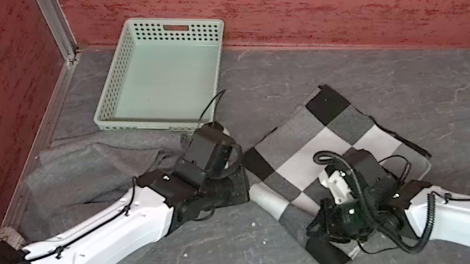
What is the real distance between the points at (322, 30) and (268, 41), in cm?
14.8
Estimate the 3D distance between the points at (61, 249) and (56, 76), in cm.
85.4
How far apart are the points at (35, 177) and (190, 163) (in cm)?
47.0
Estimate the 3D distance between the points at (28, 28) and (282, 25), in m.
0.61
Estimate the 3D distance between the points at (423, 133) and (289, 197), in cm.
36.0
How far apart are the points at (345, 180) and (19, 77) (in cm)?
76.5
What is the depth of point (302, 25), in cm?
120.6
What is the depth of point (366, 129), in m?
1.06
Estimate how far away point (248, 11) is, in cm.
116.6
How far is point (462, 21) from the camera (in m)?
1.20
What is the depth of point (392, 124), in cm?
107.6
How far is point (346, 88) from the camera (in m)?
1.16
